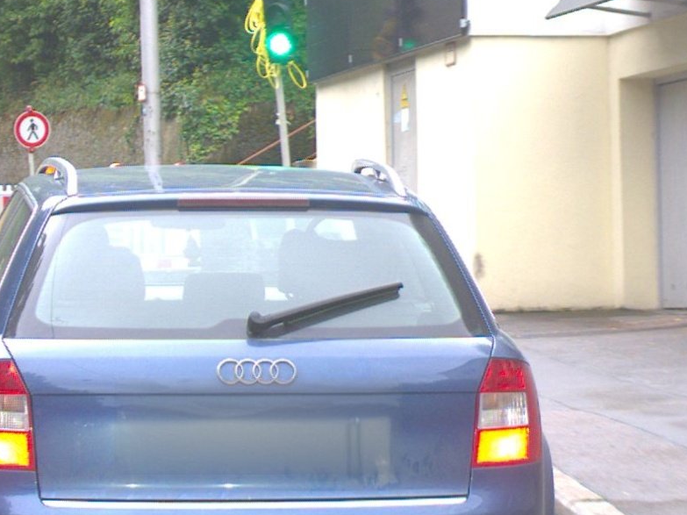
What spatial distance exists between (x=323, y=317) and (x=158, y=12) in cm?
3106

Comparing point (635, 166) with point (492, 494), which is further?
point (635, 166)

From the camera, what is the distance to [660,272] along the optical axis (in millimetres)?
26295

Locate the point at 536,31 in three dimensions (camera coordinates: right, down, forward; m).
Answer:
(1.69, -1.97, 26.24)

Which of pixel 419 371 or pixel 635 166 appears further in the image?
pixel 635 166

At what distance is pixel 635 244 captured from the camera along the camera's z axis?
86.7 feet

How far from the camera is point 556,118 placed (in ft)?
86.3

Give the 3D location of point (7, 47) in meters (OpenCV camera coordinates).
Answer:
(-4.76, -2.95, 42.36)

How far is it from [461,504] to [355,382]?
0.39 metres

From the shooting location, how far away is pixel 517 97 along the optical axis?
26.2 m

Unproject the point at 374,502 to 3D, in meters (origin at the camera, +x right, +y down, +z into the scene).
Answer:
(0.07, 0.58, 7.17)

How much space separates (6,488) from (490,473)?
116cm

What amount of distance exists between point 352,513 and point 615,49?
19600 mm

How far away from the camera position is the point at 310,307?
24.3 ft

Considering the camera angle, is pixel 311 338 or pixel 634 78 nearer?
pixel 311 338

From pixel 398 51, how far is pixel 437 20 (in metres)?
1.16

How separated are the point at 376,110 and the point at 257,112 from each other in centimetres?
664

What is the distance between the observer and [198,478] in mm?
7110

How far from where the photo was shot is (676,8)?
25.4 meters

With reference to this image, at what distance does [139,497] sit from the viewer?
7124 mm

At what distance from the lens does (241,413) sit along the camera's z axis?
717cm
